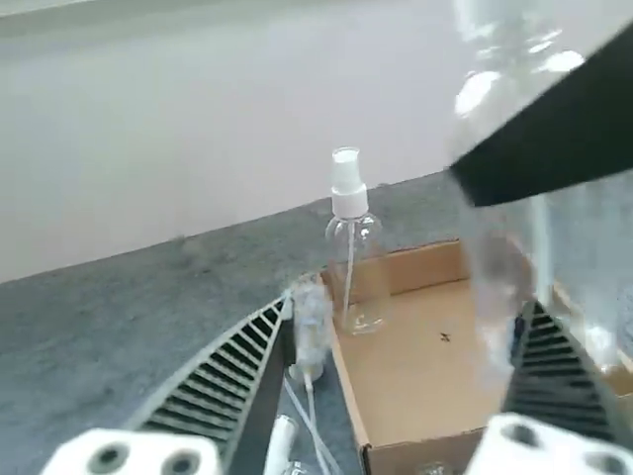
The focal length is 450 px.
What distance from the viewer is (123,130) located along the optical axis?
423 mm

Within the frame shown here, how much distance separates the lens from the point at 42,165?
419mm

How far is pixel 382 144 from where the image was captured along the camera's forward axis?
0.502 meters

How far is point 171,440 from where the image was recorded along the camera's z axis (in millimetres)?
75

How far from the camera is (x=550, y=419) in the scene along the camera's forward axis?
3.11 inches

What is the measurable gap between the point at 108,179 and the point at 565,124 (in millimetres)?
443

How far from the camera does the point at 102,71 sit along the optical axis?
1.297 feet

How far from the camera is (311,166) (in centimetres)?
49.1

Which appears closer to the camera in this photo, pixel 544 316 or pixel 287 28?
pixel 544 316

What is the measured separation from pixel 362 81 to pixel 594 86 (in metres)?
0.417

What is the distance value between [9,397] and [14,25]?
292 mm

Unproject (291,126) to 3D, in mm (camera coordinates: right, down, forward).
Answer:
(-25, -116, 464)

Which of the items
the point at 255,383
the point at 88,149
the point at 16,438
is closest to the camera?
the point at 255,383

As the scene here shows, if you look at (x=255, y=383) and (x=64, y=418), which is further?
(x=64, y=418)

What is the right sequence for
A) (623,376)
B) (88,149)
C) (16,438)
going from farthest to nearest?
(88,149) > (16,438) > (623,376)

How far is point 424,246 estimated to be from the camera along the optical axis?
347mm

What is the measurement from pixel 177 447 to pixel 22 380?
340 mm

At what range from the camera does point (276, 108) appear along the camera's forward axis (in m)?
0.451

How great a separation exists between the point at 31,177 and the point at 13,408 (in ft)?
0.697

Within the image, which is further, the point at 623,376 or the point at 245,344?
the point at 623,376

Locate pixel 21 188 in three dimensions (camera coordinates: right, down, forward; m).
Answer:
(-0.278, -0.046, 0.424)

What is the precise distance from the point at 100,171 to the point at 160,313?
158mm

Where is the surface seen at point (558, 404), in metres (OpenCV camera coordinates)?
(0.044, 0.030, 0.082)
